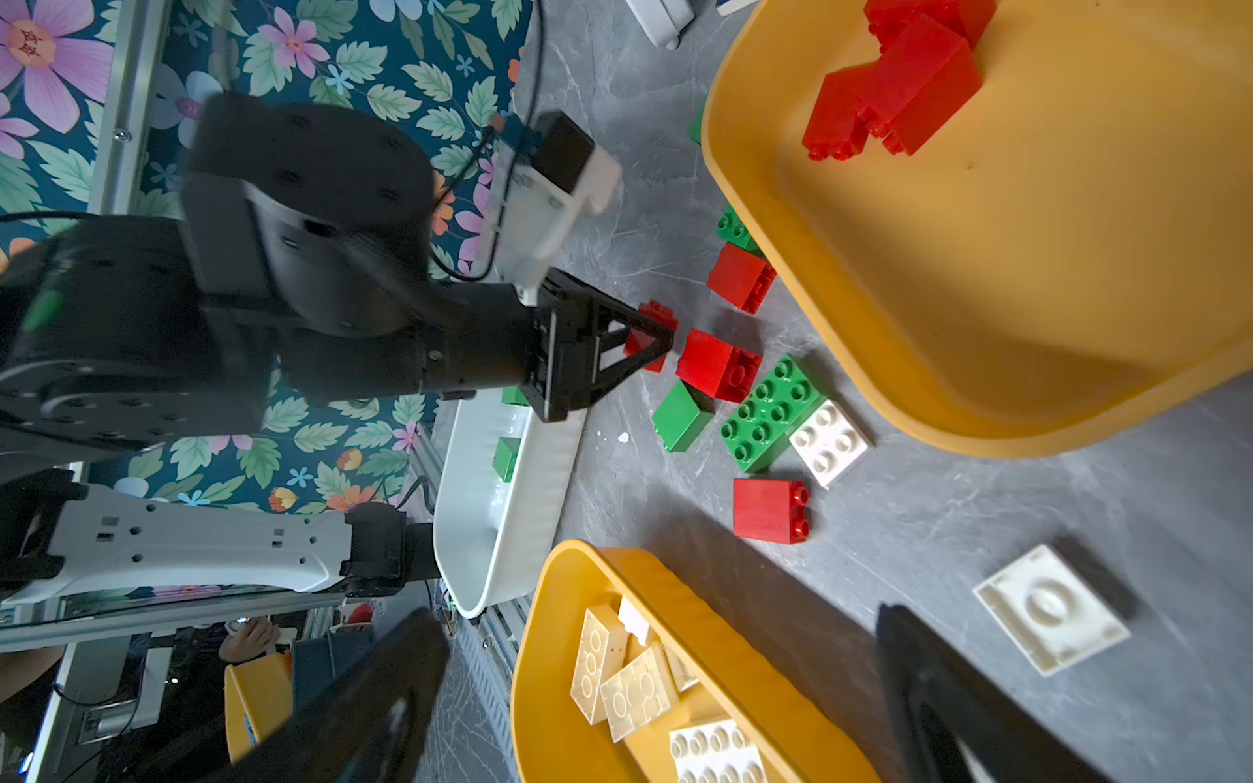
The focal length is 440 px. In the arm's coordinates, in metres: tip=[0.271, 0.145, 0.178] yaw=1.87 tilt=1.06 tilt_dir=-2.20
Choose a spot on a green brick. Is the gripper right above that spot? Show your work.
Green brick: at (785, 398)
Going straight down, the gripper lands at: (910, 570)
Offset right in the picture ≈ -0.042 m
Offset up in the picture ≈ 0.083 m
Picture right, in the arm's axes = (cos(yaw), sin(yaw)) = (cos(1.87), sin(1.87)) = (-0.295, 0.956)
Picture up, in the arm's axes = (-sin(yaw), cos(yaw)) = (-0.956, -0.295)
Move = offset right · picture right + offset up · picture up = -0.042 · (-0.295, 0.956) + 0.083 · (-0.956, -0.295) = (-0.067, -0.065) m
Goal = tip + move = (0.271, 0.145) + (-0.067, -0.065) = (0.204, 0.080) m
Distance to move = √((-0.067)² + (-0.065)²) = 0.093 m
Lined up (within 0.02 m)? 0.093 ≥ 0.02, so no
